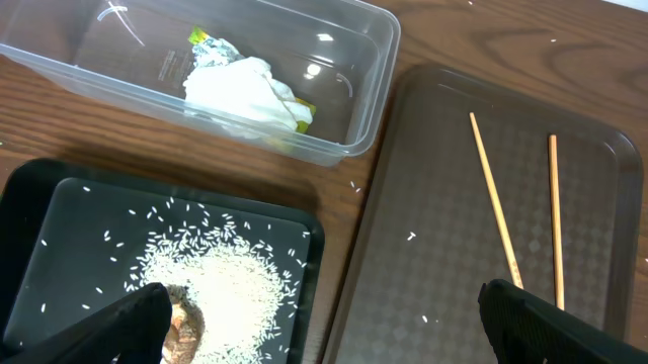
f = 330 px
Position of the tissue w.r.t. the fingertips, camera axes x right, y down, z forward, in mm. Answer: (-74, -117, 205)
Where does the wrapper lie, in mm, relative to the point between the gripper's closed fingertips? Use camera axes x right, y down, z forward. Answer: (-106, -161, 202)
